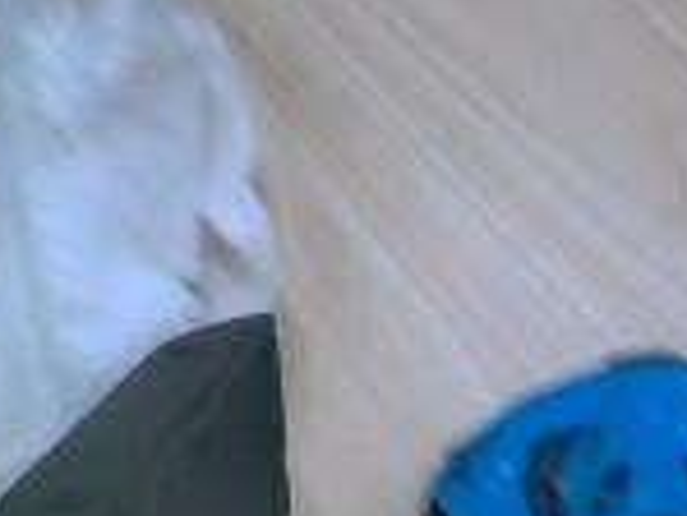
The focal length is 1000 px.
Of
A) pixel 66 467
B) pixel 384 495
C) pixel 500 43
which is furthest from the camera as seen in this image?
pixel 500 43

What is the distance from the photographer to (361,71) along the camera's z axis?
22.2 centimetres

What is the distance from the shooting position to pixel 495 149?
7.90 inches

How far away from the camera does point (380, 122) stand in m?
0.212

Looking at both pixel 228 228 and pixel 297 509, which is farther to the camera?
pixel 228 228

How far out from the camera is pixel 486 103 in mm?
208

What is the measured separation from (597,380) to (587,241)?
5.4 centimetres

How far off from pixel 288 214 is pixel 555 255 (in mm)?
55

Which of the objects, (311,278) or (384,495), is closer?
(384,495)

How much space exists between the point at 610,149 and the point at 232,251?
0.249 ft

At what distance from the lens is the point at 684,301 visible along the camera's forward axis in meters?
0.170

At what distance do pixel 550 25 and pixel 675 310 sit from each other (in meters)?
0.077

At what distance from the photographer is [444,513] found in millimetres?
131

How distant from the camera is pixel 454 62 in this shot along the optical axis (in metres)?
0.217

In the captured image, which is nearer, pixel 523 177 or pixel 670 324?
pixel 670 324

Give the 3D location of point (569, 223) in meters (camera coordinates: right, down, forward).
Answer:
(0.043, -0.007, 0.186)

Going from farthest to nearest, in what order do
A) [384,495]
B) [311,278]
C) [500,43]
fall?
[500,43], [311,278], [384,495]

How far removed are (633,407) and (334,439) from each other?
0.060m

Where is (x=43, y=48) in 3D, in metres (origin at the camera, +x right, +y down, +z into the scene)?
(-0.047, -0.034, 0.177)

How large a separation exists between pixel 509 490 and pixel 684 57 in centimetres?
11.6

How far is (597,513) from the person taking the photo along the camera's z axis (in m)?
0.119

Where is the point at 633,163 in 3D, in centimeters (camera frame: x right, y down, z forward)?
(5.7, -1.9, 19.0)

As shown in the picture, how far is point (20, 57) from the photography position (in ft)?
0.578
